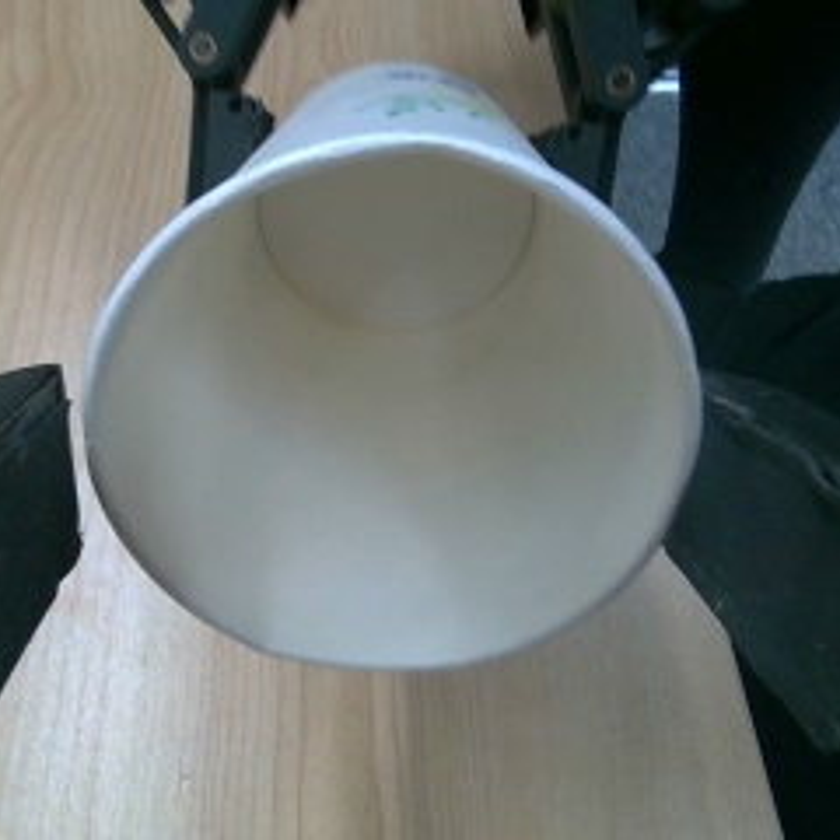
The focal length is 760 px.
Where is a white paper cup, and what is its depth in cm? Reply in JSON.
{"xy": [390, 383], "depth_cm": 13.2}
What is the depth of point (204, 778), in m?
0.178
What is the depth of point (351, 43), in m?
0.315
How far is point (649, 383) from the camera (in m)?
0.085
